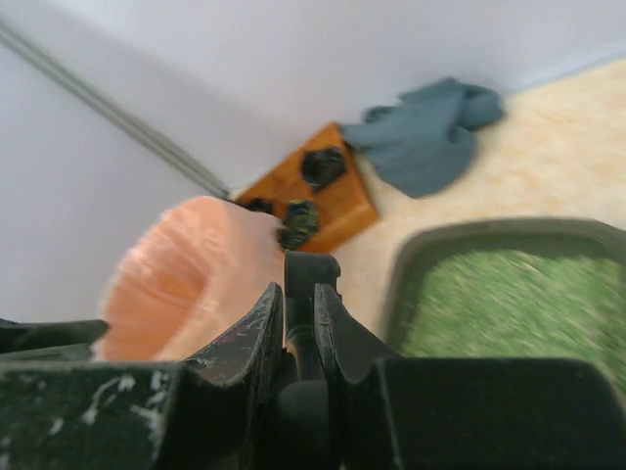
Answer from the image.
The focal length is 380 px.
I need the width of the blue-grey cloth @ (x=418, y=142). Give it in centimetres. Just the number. 20.3
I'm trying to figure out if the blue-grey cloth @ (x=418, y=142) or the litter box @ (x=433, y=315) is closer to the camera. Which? litter box
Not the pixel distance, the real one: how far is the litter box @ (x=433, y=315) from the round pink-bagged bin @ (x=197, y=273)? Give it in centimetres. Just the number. 34.3
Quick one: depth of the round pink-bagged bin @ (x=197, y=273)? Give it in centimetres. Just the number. 57.8
